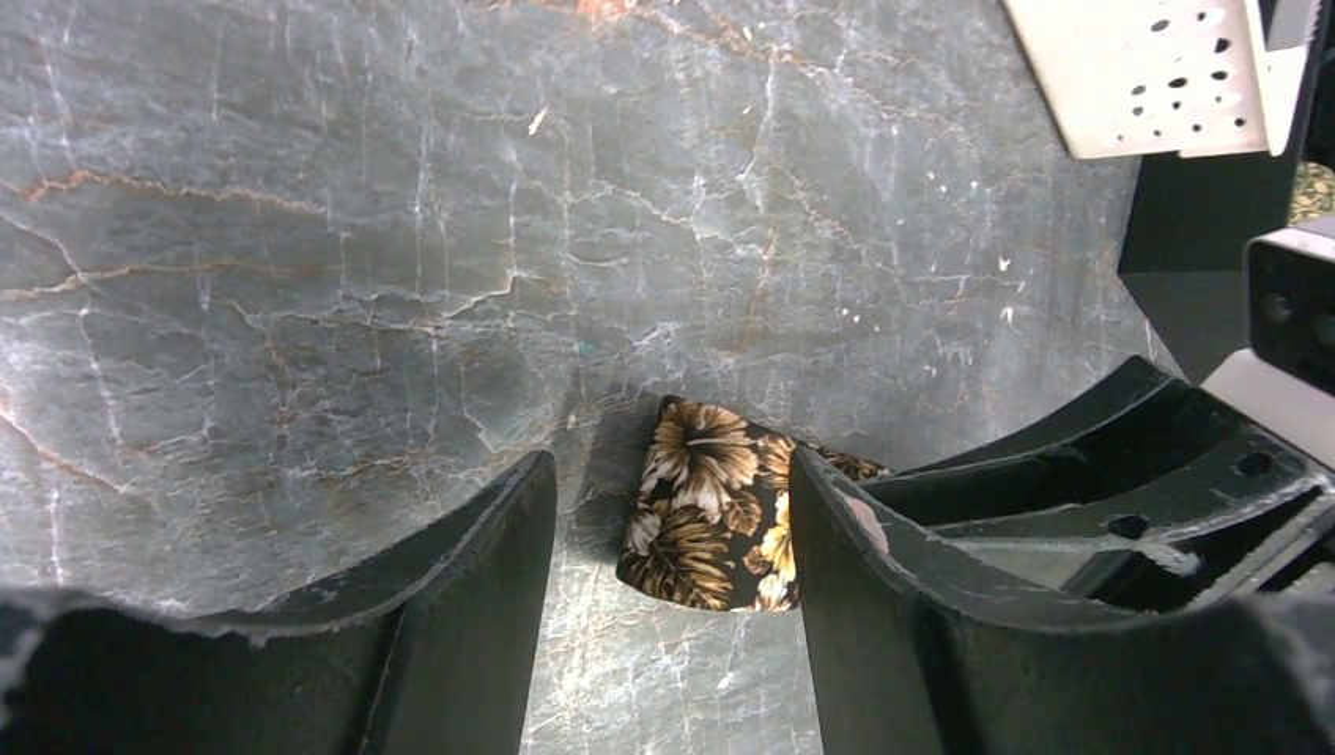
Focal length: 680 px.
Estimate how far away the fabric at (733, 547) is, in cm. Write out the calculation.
Physical span ≈ 4.5 cm
Edge pixels: (711, 609), (775, 433)
Span in pixels = √((775 - 711)² + (609 - 433)²) = 187 px
Distance = focal length × physical span / span in pixels = 680 × 4.5 / 187 = 16.4 cm
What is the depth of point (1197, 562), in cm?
17.7
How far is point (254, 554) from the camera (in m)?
0.128
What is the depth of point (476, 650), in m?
0.088
